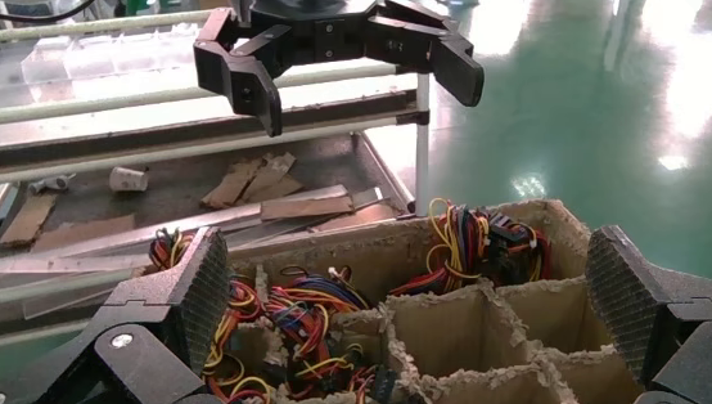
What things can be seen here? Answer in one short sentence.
There are black robot grippers, a divided cardboard box, bundles of coloured wires, a rack with shelves, a paper cup, cardboard scraps and clear plastic bins.
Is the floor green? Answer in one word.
Yes
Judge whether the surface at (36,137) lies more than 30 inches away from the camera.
Yep
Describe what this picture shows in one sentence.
A gripper's black jaws are held over a worn cardboard box with compartments, some holding bundles of colourful wires, with another black gripper and a cluttered rack beyond it on a shiny floor.
